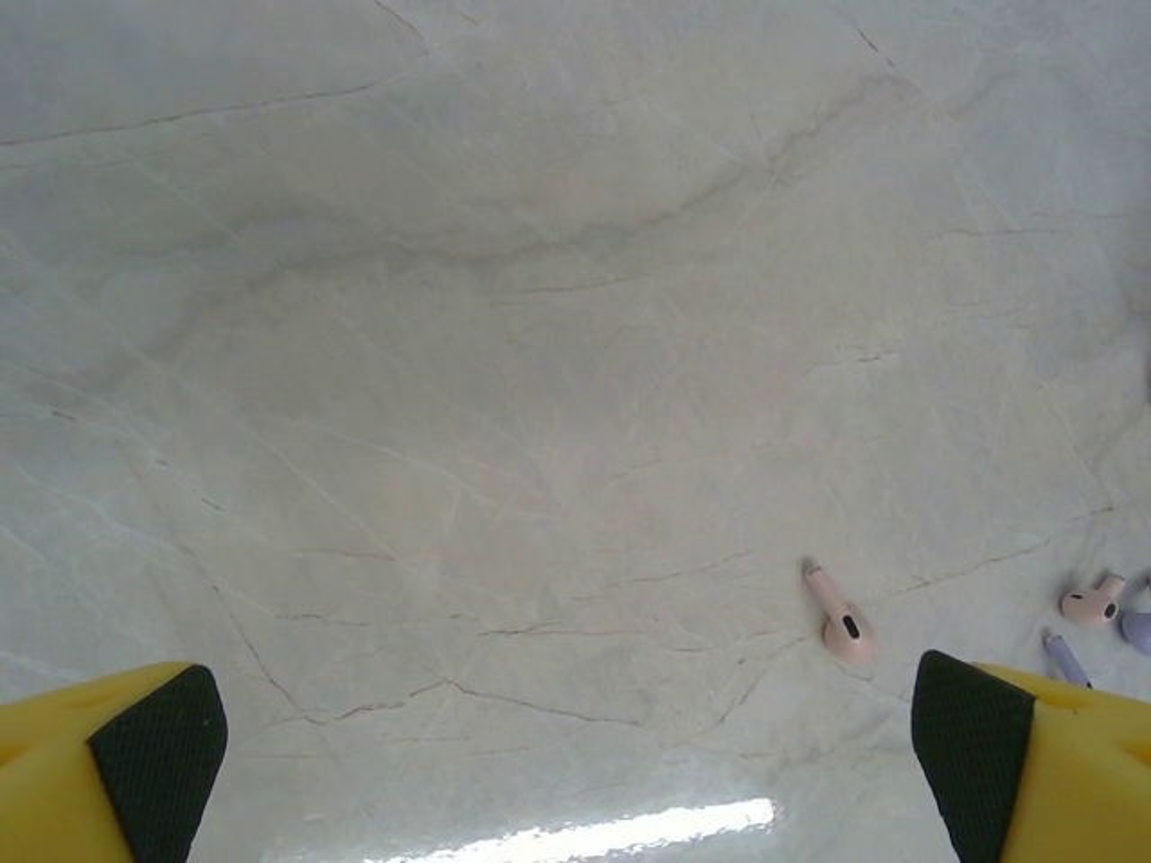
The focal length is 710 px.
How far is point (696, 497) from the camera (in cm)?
21.8
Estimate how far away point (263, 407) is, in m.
0.18
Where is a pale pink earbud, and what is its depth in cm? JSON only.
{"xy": [1088, 606], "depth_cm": 25.8}
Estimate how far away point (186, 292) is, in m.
0.18
